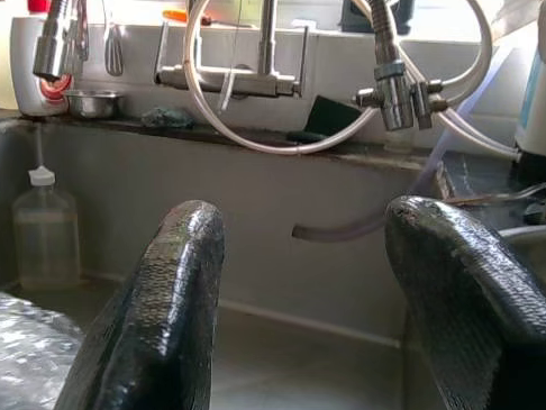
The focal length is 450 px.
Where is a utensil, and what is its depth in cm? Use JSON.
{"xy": [89, 105], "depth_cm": 60.0}
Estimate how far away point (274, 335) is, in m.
0.531
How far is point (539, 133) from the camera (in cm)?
37.7
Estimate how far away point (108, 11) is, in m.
0.610
